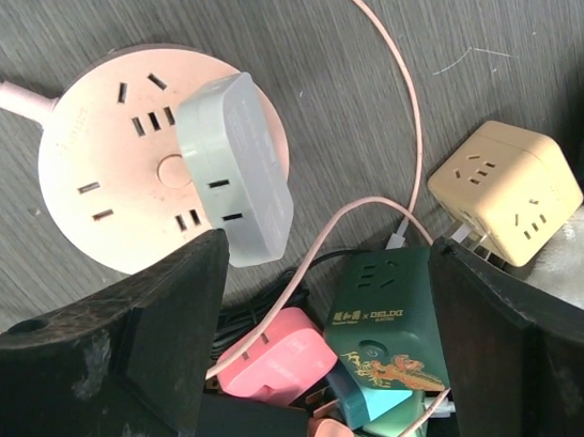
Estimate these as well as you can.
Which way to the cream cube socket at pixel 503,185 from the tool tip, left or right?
Right.
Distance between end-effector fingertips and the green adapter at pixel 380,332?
Around 9.3 cm.
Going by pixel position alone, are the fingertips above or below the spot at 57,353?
Above.
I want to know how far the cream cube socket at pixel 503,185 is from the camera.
Around 24.0 cm.
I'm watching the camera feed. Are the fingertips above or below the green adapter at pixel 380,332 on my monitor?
Above.
